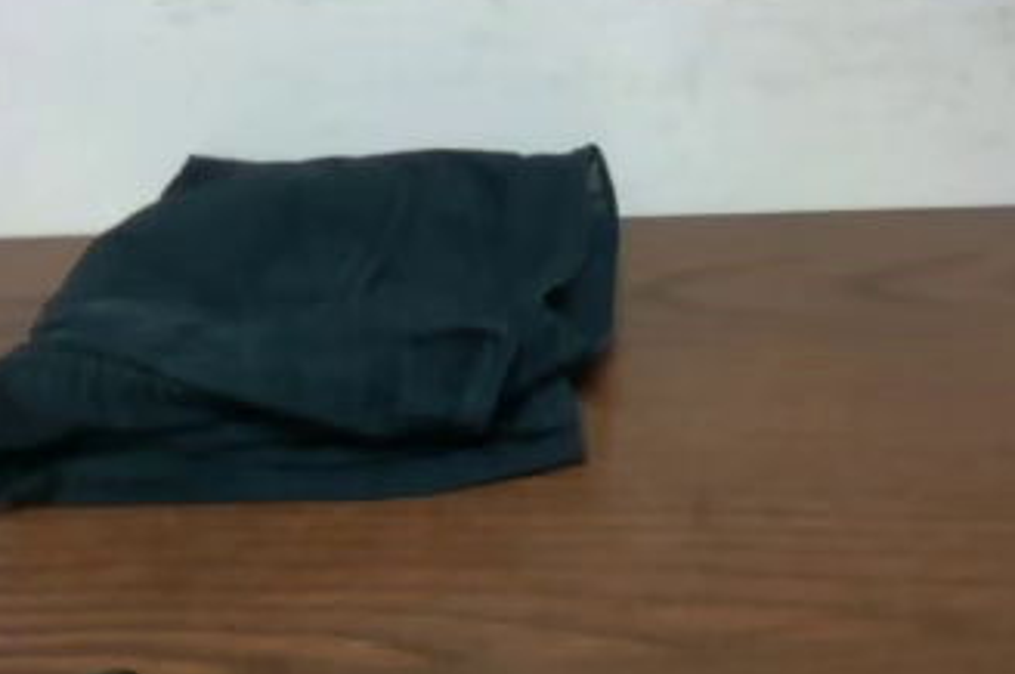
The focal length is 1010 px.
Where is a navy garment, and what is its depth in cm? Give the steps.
Pixel: (317, 338)
Endpoints: (33, 332), (611, 321)
Size in the image = √((611 - 33)² + (332 - 321)²) = 578 px
Physical size ≈ 23.5 cm
Distance from the camera = focal length × physical size / size in the image = 1010 × 23.5 / 578 = 41.1 cm
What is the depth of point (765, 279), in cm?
54.1
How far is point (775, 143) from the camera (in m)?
0.59
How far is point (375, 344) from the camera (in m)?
0.38
